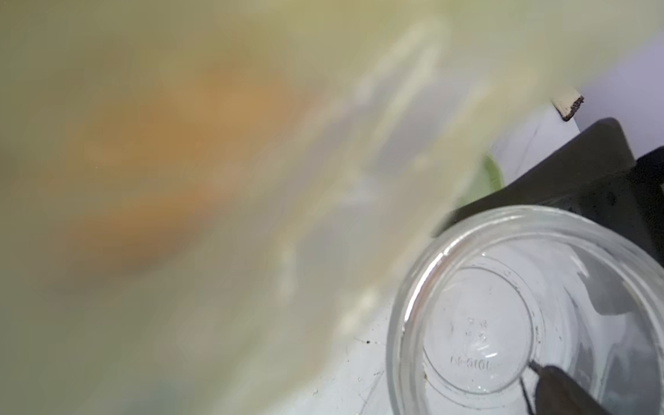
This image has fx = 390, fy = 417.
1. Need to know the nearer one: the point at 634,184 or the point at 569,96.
the point at 634,184
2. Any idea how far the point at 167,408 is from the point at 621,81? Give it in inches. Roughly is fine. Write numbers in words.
twenty-seven inches
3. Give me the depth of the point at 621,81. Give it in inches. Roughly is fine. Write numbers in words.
twenty-one inches
